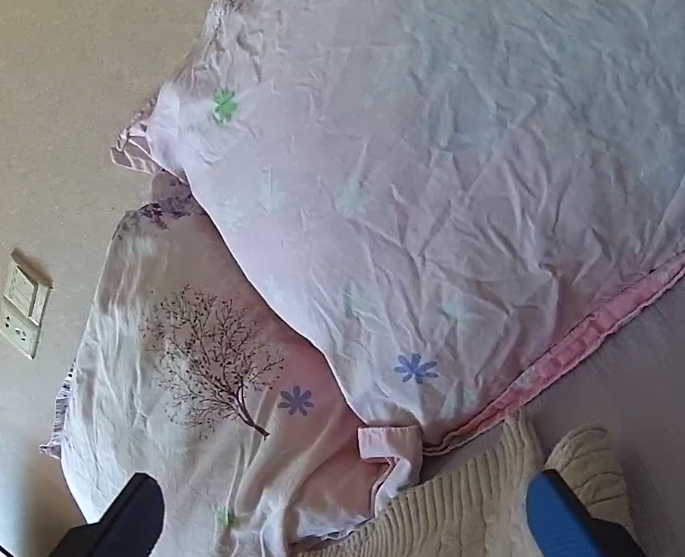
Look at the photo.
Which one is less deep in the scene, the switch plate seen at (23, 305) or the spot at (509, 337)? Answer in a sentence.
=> Of the two, the switch plate seen at (23, 305) and the spot at (509, 337), the one nearest the camera is the spot at (509, 337).
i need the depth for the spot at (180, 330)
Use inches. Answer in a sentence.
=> Seen from the camera, the spot at (180, 330) lies at a depth of 14.3 inches.
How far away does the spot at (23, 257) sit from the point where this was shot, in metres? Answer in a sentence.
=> The spot at (23, 257) has a depth from the camera of 0.524 metres.
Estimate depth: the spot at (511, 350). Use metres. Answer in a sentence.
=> In this image, the depth of the spot at (511, 350) is roughly 0.242 metres.
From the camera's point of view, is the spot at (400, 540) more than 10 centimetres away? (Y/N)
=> Y
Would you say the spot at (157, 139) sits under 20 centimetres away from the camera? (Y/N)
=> N
